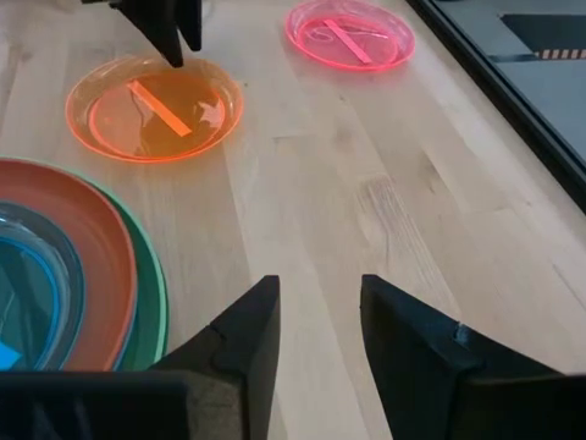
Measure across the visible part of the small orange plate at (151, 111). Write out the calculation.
Physical size ≈ 16.1 cm
Edge pixels: (66, 106), (240, 113)
Size in the image = √((240 − 66)² + (113 − 106)²) = 174 px
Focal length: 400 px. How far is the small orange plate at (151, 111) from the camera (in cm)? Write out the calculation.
Distance from the camera = focal length × physical size ÷ size in the image = 400 × 16.1 ÷ 174 = 37.0 cm
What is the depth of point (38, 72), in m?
0.394
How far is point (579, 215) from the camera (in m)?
0.343
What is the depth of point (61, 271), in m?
0.225
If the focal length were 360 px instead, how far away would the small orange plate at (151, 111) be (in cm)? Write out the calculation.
Distance from the camera = focal length × physical size ÷ size in the image = 360 × 16.1 ÷ 174 = 33.3 cm
